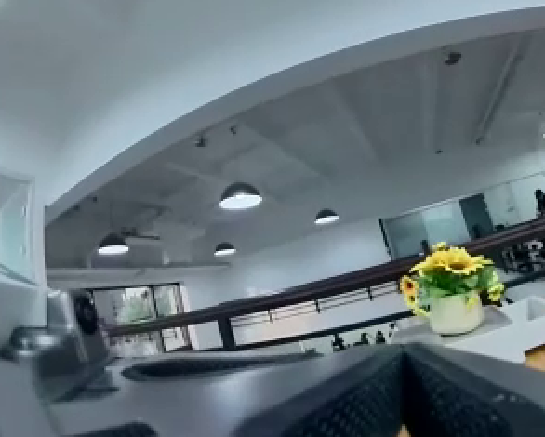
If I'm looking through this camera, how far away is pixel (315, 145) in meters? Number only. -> 5.24
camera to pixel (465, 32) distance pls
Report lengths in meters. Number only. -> 1.10
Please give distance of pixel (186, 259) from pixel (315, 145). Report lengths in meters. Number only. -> 3.99
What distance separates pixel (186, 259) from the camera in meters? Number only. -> 7.01
